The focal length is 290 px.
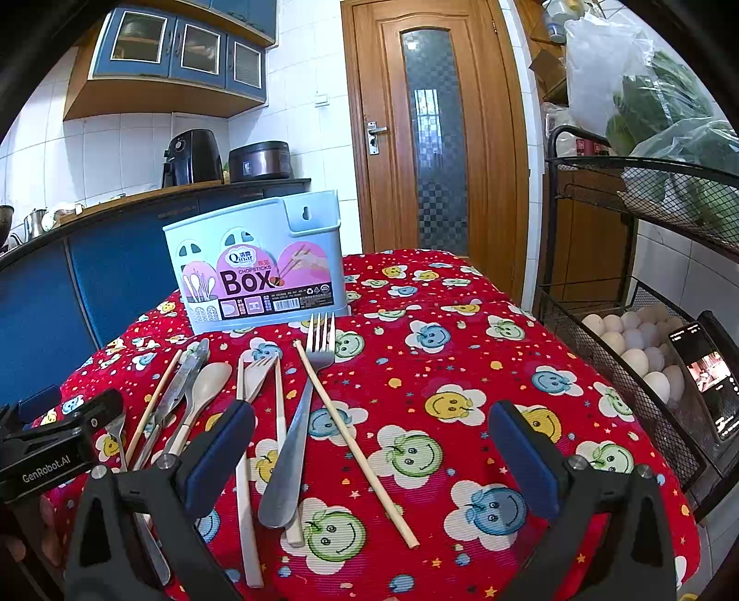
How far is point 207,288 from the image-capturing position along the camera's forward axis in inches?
10.16

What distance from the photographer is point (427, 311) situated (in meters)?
0.266

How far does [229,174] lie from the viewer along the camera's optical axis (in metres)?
1.156

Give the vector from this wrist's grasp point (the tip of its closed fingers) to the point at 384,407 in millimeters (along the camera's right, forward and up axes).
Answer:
(8, 42, -17)

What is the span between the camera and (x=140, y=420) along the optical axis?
0.530ft

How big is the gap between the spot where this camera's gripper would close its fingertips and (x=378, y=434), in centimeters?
3.5

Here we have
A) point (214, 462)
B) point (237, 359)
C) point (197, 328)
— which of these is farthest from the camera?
point (197, 328)

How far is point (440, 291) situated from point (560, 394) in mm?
227

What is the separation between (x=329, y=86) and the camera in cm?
109.9

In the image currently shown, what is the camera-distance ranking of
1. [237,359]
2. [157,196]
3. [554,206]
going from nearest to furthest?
1. [237,359]
2. [554,206]
3. [157,196]

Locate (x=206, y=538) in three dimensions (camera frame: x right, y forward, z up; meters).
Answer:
(-0.080, 0.090, -0.106)

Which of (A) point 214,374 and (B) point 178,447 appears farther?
(A) point 214,374

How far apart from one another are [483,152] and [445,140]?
7.56 inches

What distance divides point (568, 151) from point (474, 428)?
1.180 meters

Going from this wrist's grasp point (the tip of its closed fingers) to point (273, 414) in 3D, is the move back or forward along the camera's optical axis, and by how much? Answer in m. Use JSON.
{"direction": "forward", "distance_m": 0.046}

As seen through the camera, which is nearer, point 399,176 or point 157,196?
point 157,196

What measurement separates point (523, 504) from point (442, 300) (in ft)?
0.800

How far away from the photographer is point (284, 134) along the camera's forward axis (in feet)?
4.173

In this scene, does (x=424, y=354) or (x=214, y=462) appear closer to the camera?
(x=214, y=462)

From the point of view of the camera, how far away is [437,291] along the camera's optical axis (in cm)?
35.6

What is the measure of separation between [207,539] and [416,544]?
99 mm

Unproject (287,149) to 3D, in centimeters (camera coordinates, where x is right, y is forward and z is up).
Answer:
(-41.1, 116.9, 84.6)

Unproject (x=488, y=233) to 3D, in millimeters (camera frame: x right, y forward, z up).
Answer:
(591, 1287, 441)

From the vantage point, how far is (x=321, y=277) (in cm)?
27.0

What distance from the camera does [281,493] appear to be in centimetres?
11.3

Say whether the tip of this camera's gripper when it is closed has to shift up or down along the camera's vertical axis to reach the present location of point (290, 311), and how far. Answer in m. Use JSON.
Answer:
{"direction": "up", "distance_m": 0.046}

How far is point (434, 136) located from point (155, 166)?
4.422 feet
